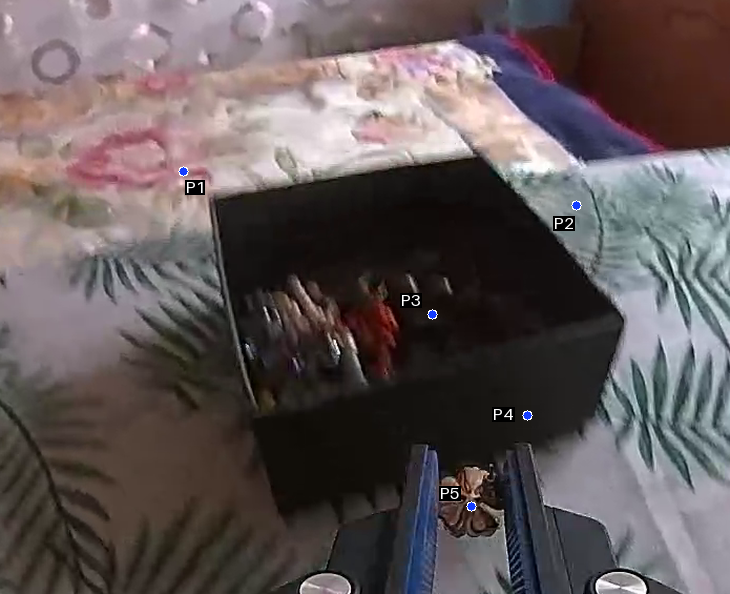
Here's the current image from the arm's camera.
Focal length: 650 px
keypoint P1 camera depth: 1006 millimeters
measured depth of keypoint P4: 219 millimeters
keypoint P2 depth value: 365 millimeters
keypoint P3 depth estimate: 249 millimeters
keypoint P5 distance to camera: 127 millimeters
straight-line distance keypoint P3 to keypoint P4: 55 millimeters
